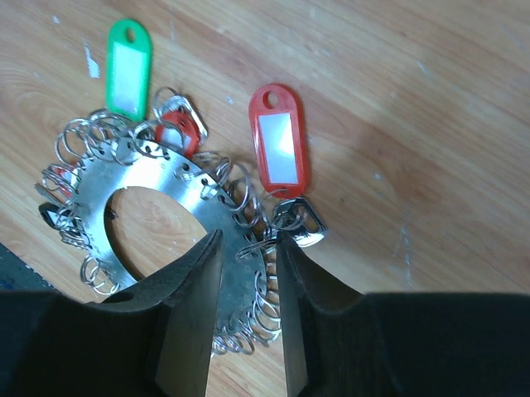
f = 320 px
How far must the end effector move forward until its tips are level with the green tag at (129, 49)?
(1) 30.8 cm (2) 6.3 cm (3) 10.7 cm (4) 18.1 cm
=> (2)
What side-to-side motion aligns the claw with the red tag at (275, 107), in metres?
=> Right: 0.012 m.
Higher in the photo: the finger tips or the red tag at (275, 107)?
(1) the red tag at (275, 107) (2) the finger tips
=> (1)
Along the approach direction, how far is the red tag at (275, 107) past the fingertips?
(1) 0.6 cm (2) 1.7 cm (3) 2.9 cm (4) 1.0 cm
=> (3)
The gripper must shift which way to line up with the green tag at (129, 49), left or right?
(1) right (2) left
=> (2)
